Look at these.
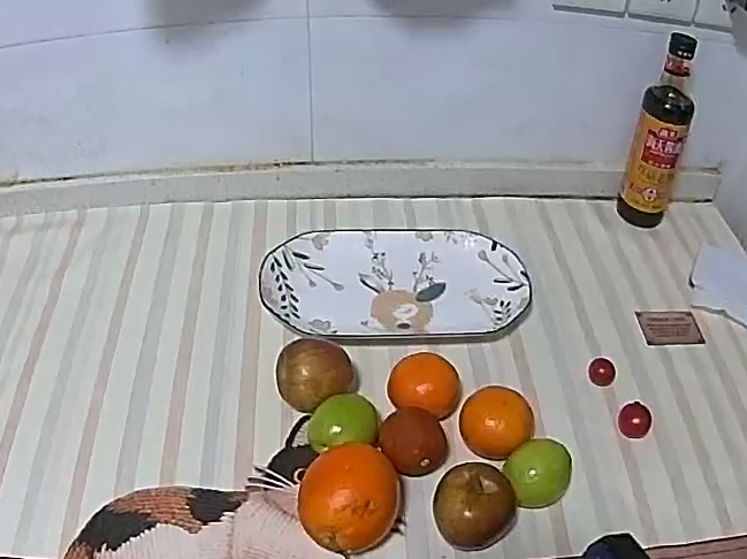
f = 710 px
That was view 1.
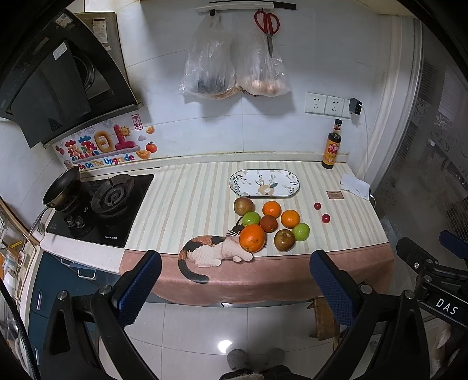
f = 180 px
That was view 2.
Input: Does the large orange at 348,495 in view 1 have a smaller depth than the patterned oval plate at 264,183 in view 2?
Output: Yes.
